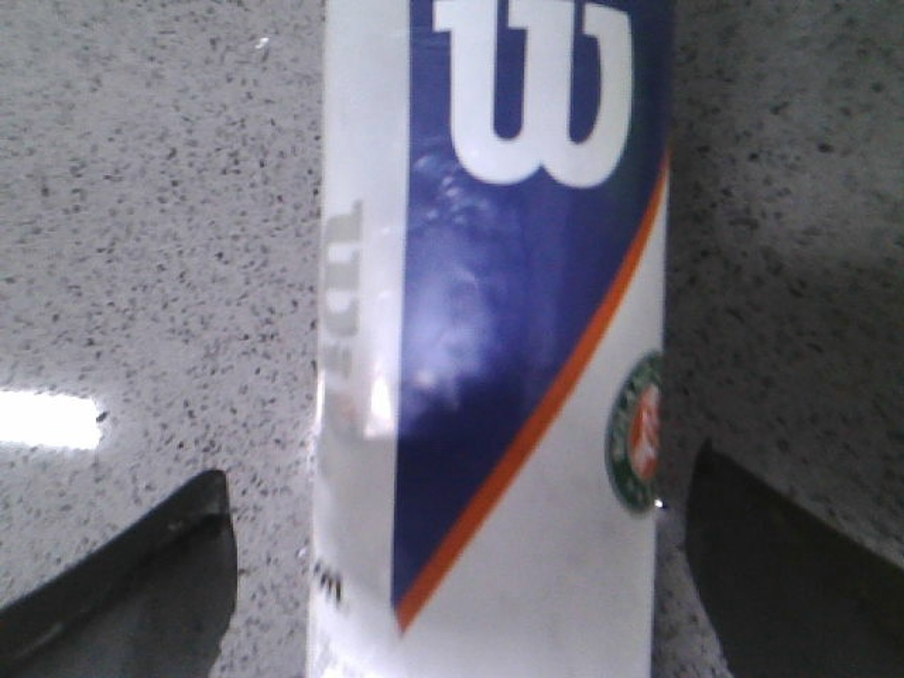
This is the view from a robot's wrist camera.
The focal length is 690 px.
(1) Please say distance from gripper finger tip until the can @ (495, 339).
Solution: That's about 0.030 m.
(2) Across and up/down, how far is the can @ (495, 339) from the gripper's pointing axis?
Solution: Move 0.005 m to the right and 0.027 m up.
